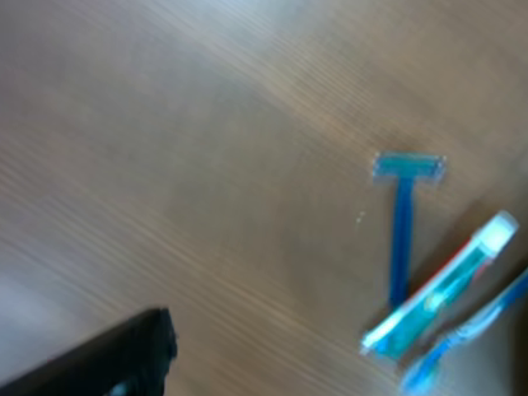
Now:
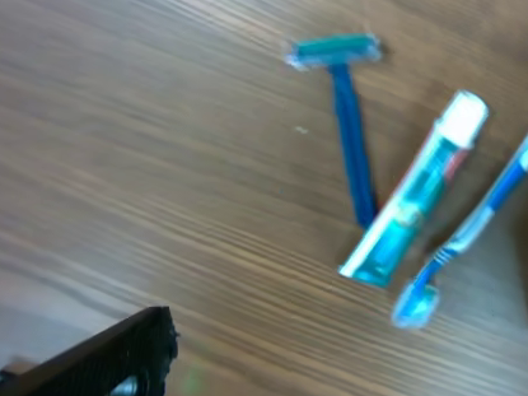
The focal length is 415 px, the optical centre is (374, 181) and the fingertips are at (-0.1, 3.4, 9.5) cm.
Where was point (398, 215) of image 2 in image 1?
[425, 301]
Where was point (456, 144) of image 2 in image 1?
[485, 252]
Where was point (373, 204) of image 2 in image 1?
[406, 289]
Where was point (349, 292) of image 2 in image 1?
[363, 360]
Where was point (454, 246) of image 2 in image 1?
[465, 331]
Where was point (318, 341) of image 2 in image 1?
out of view
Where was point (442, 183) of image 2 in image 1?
[467, 281]
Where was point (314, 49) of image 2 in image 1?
[392, 164]
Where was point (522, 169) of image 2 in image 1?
out of view
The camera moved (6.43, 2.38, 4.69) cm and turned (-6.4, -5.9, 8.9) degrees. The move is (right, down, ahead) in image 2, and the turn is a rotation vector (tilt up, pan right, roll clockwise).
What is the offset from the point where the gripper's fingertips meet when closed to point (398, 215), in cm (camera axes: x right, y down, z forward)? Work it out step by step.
Same point in image 1: (425, 301)
Lens distortion: small
Without the rotation = (425, 301) rotated by (6.4, 5.9, -8.9) degrees = (482, 242)
Disparity in x = 482 - 398 = 84 px
Pixels from centre = 482 - 374 = 108 px
Depth = (focal length * move right - pixels from centre * move ahead) / disparity = (415 * 6.43 - 108 * 4.69) / 84 = (2668.45 - 506.52) / 84 = 2161.93 / 84 = 25.7 cm
Right of the camera = (x - centre x) * depth / focal length = (398 - 374) * 25.7 / 415 = 1.5 cm
Down from the camera = (y - centre y) * depth / focal length = (215 - 181) * 25.7 / 415 = 2.1 cm
Offset = (right, down, depth) - fingertips = (1.5, 2.1, 25.7) - (-0.1, 3.4, 9.5) = (1.6, -1.3, 16.2) cm
Between the fingers? no
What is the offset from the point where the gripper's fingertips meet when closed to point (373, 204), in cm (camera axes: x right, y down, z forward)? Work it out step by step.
Same point in image 1: (406, 289)
Lens distortion: small
Without the rotation = (406, 289) rotated by (6.4, 5.9, -8.9) degrees = (461, 233)
Disparity in x = 461 - 373 = 88 px
Pixels from centre = 461 - 374 = 87 px
Depth = (focal length * move right - pixels from centre * move ahead) / disparity = (415 * 6.43 - 87 * 4.69) / 88 = (2668.45 - 408.03) / 88 = 2260.42 / 88 = 25.7 cm
Right of the camera = (x - centre x) * depth / focal length = (373 - 374) * 25.7 / 415 = -0.1 cm
Down from the camera = (y - centre y) * depth / focal length = (204 - 181) * 25.7 / 415 = 1.4 cm
Offset = (right, down, depth) - fingertips = (-0.1, 1.4, 25.7) - (-0.1, 3.4, 9.5) = (0.0, -2.0, 16.2) cm
Between the fingers? no
